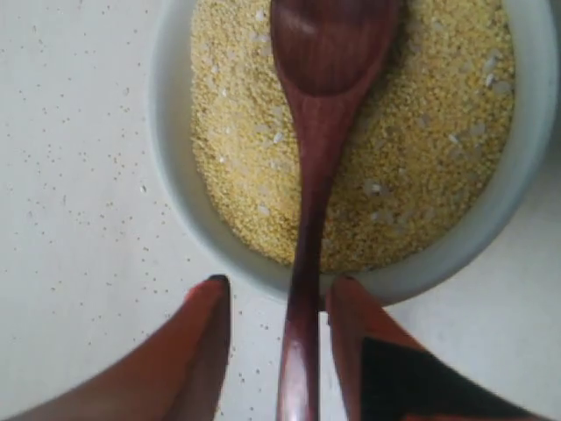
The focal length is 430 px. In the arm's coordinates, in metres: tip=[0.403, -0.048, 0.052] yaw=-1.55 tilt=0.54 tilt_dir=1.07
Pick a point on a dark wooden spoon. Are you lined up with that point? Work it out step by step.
Dark wooden spoon: pixel (320, 132)
Where the gripper would land: (293, 300)
Gap right in the picture ≈ 0.004 m
Gap up in the picture ≈ 0.048 m
Picture right, in the arm's axes = (cos(yaw), sin(yaw)) = (cos(-1.55), sin(-1.55)) = (0.021, -1.000)
Picture up, in the arm's axes = (-sin(yaw), cos(yaw)) = (1.000, 0.021)
Move = gap right × picture right + gap up × picture up = 0.004 × (0.021, -1.000) + 0.048 × (1.000, 0.021) = (0.048, -0.003) m
Target = tip + move = (0.403, -0.048) + (0.048, -0.003) = (0.451, -0.051) m
Distance to move = √(0.048² + (-0.003)²) = 0.048 m
Lined up (within 0.02 m)? 0.048 ≥ 0.02, so no
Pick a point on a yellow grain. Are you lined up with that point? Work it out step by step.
Yellow grain: pixel (429, 158)
Where the gripper would land: (293, 300)
Gap right in the picture ≈ 0.034 m
Gap up in the picture ≈ 0.041 m
Picture right, in the arm's axes = (cos(yaw), sin(yaw)) = (cos(-1.55), sin(-1.55)) = (0.021, -1.000)
Picture up, in the arm's axes = (-sin(yaw), cos(yaw)) = (1.000, 0.021)
Move = gap right × picture right + gap up × picture up = 0.034 × (0.021, -1.000) + 0.041 × (1.000, 0.021) = (0.042, -0.033) m
Target = tip + move = (0.403, -0.048) + (0.042, -0.033) = (0.445, -0.081) m
Distance to move = √(0.042² + (-0.033)²) = 0.053 m
Lined up (within 0.02 m)? 0.053 ≥ 0.02, so no
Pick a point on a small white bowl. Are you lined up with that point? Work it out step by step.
Small white bowl: pixel (176, 184)
Where the gripper would land: (293, 300)
Gap right in the picture ≈ -0.052 m
Gap up in the picture ≈ 0.030 m
Picture right, in the arm's axes = (cos(yaw), sin(yaw)) = (cos(-1.55), sin(-1.55)) = (0.021, -1.000)
Picture up, in the arm's axes = (-sin(yaw), cos(yaw)) = (1.000, 0.021)
Move = gap right × picture right + gap up × picture up = -0.052 × (0.021, -1.000) + 0.030 × (1.000, 0.021) = (0.029, 0.053) m
Target = tip + move = (0.403, -0.048) + (0.029, 0.053) = (0.432, 0.005) m
Distance to move = √(0.029² + 0.053²) = 0.060 m
Lined up (within 0.02 m)? 0.060 ≥ 0.02, so no
